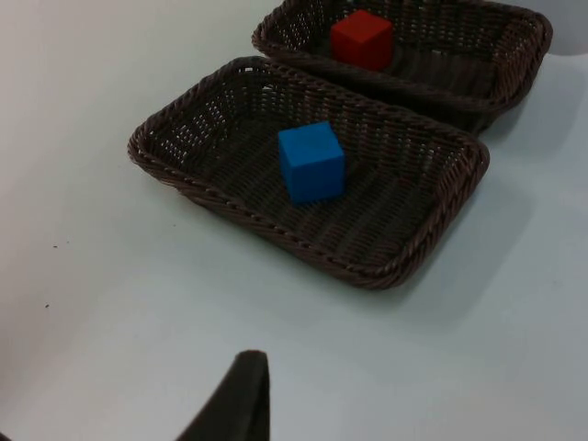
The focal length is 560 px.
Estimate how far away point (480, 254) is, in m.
0.489
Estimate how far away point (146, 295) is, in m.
0.479
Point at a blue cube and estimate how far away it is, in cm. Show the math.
Location: (311, 163)
Endpoints: (304, 126), (321, 201)
Size in pixels = sqrt((321 - 304)**2 + (201 - 126)**2) = 77 px
Real size ~ 7.0 cm
Distance from the camera = focal length * real size / size in pixels = 560 * 7.0 / 77 = 50.9 cm
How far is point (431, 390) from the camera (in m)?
0.409
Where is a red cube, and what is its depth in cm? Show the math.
Location: (363, 39)
Endpoints: (331, 30), (392, 47)
Size in pixels = sqrt((392 - 331)**2 + (47 - 30)**2) = 63 px
Real size ~ 7.1 cm
Distance from the camera = focal length * real size / size in pixels = 560 * 7.1 / 63 = 63.1 cm
